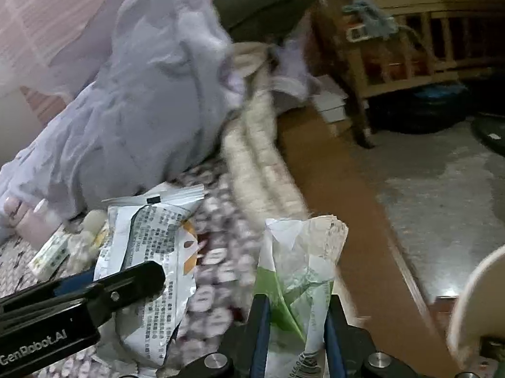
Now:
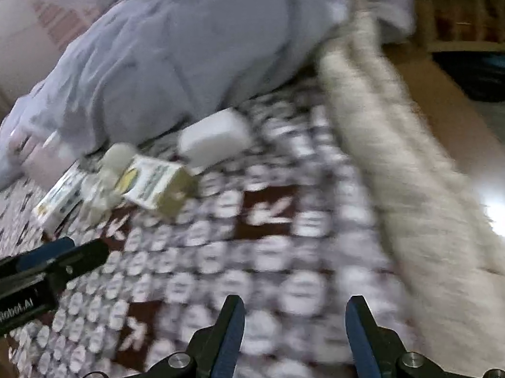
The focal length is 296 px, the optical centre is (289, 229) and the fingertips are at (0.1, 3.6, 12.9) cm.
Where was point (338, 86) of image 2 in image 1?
[230, 159]
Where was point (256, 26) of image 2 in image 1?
[178, 118]
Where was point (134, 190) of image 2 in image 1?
[107, 245]
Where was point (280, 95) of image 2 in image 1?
[205, 166]
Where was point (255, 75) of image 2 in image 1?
[183, 154]
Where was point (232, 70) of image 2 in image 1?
[167, 153]
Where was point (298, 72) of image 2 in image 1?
[214, 148]
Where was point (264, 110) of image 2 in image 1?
[193, 179]
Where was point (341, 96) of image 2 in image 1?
[231, 167]
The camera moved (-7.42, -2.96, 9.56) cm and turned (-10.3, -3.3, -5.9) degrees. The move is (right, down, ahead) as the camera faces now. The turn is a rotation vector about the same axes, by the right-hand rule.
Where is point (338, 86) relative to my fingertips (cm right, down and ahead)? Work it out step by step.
Same point in image 1: (230, 159)
Lens distortion: too large to triangulate
Depth by eye ≈ 20.8 cm
Right of the camera ≈ 3.7 cm
Down from the camera ≈ -11.1 cm
Offset = (right, down, depth) − fingertips = (3.7, -11.1, 20.8) − (0.1, 3.6, 12.9) = (3.6, -14.7, 7.9) cm
Between the fingers? no
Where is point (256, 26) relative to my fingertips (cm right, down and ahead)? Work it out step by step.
Same point in image 1: (178, 118)
Lens distortion: too large to triangulate
Depth by eye ≈ 22.0 cm
Right of the camera ≈ -3.0 cm
Down from the camera ≈ -18.5 cm
Offset = (right, down, depth) − fingertips = (-3.0, -18.5, 22.0) − (0.1, 3.6, 12.9) = (-3.1, -22.1, 9.1) cm
Between the fingers? no
